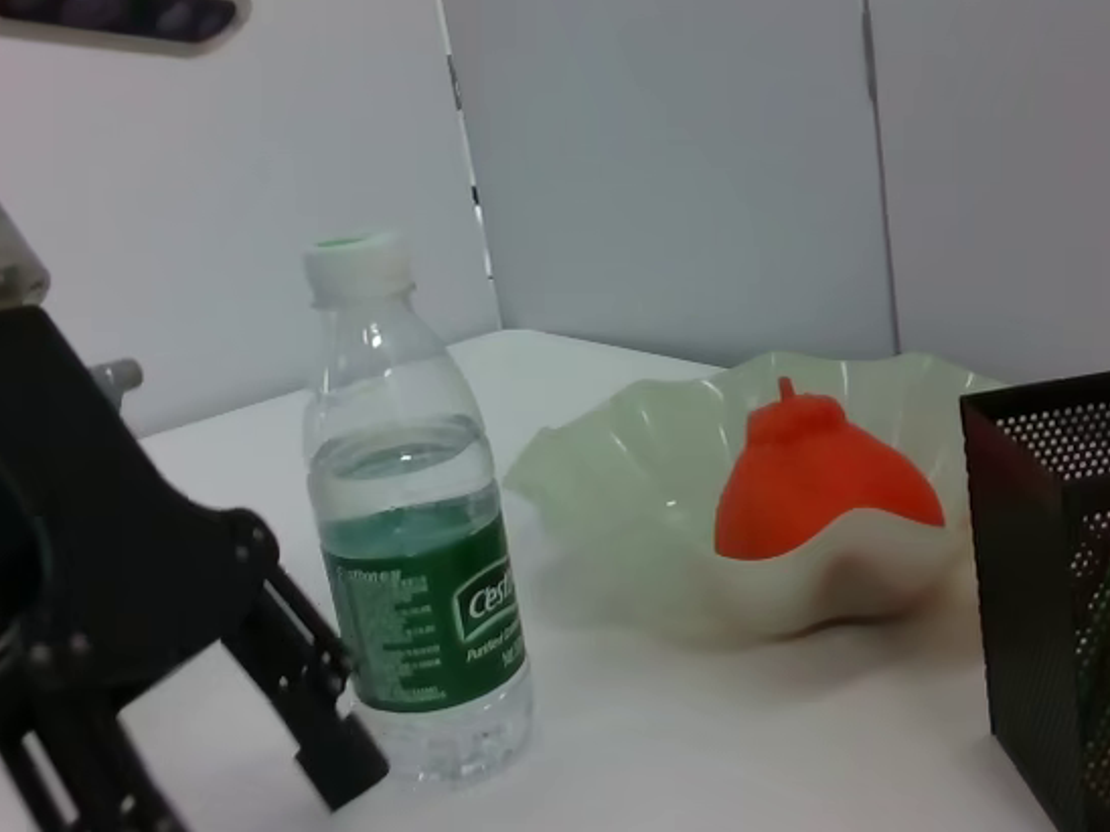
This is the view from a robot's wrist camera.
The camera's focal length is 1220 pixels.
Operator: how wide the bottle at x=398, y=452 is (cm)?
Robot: Just about 5.8 centimeters.
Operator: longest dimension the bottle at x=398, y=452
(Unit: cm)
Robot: It's 17.8 centimeters long.
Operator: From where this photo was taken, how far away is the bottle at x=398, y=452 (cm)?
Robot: It's about 38.0 centimeters away.
